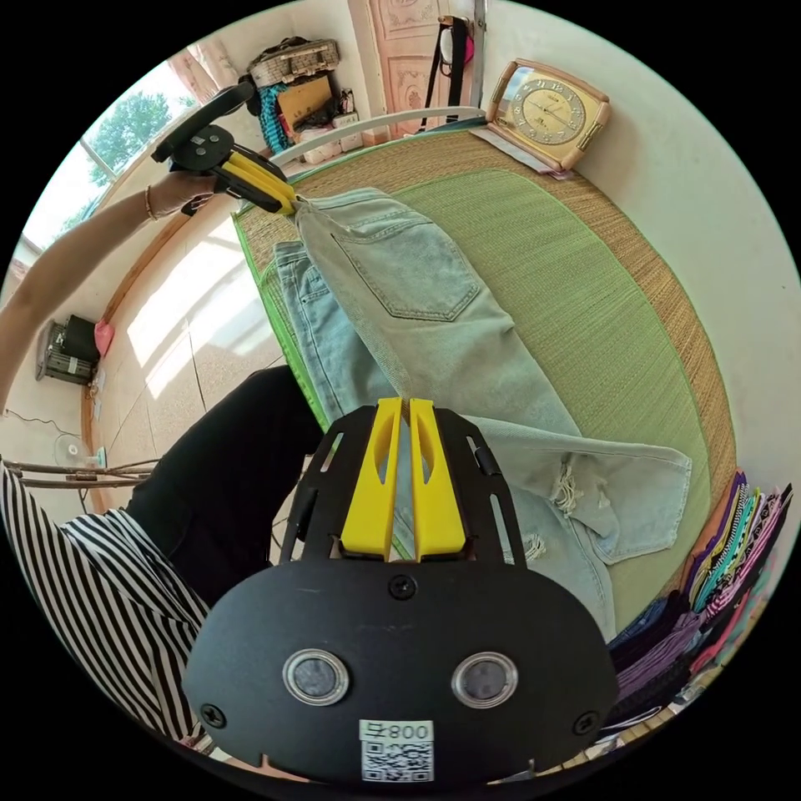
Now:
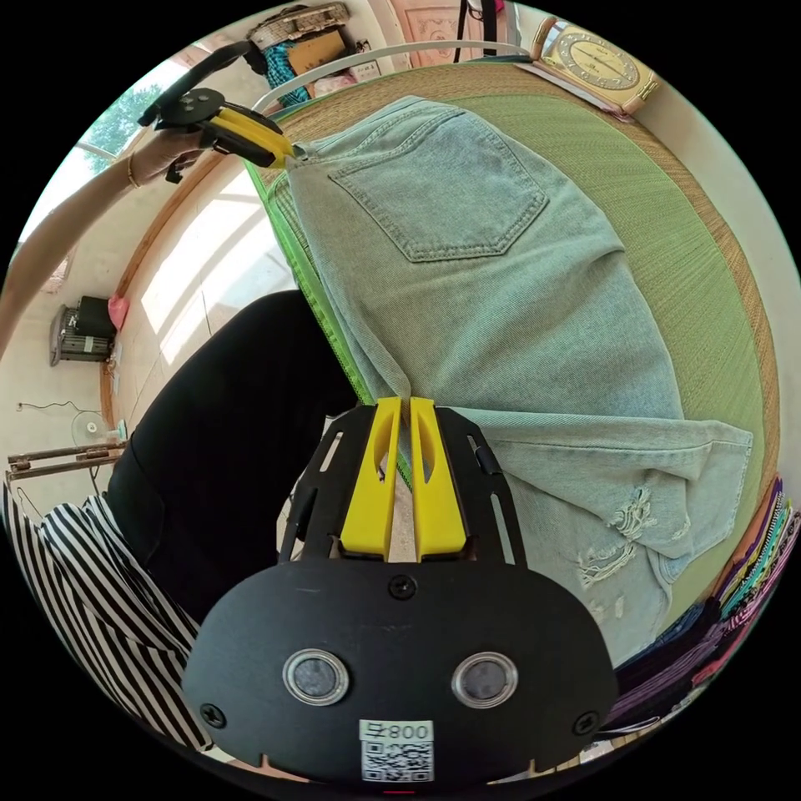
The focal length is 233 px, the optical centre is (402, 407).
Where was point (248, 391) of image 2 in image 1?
[255, 436]
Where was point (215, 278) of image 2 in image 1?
[201, 320]
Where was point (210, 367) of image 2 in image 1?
[228, 418]
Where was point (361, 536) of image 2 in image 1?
on the gripper
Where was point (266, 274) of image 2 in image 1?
[249, 321]
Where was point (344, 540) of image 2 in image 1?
on the gripper
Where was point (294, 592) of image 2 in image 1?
on the gripper
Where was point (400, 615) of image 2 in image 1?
on the gripper
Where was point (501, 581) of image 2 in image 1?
on the gripper
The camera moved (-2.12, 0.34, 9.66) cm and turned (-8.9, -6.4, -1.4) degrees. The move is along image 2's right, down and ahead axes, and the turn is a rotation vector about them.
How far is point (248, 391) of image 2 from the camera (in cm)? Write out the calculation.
Same point in image 1: (255, 436)
Lens distortion: too large to triangulate
Depth by eye ~ 16.0 cm
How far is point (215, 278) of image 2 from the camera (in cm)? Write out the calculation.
Same point in image 1: (201, 320)
Lens distortion: too large to triangulate
Depth by eye ~ 66.8 cm
